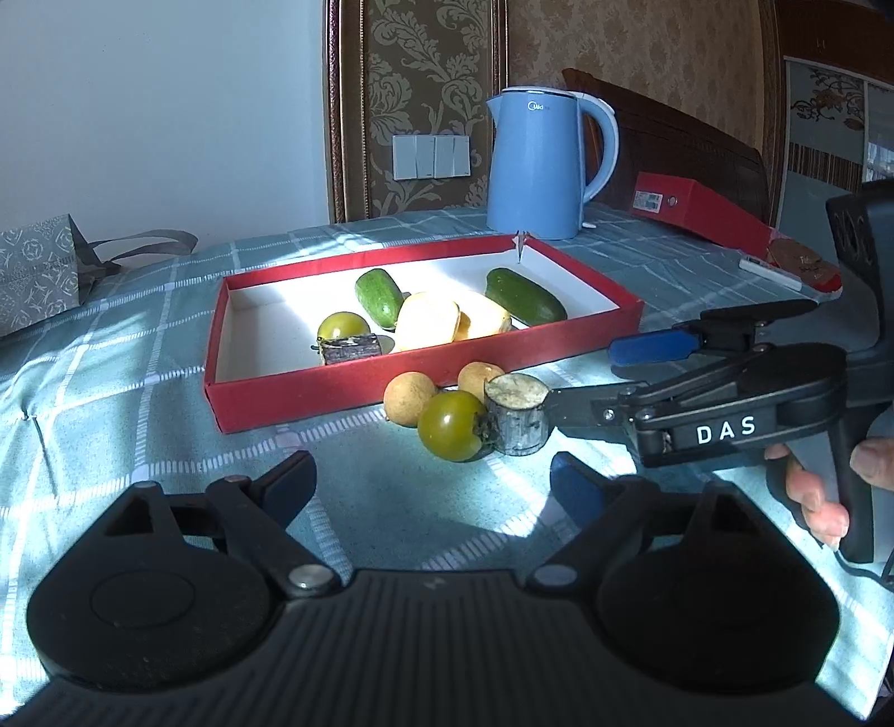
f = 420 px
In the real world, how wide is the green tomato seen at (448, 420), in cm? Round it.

It measures about 3 centimeters.

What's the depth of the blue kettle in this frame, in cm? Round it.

56 centimeters from the camera.

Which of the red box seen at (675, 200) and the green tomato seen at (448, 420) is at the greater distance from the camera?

That's the red box.

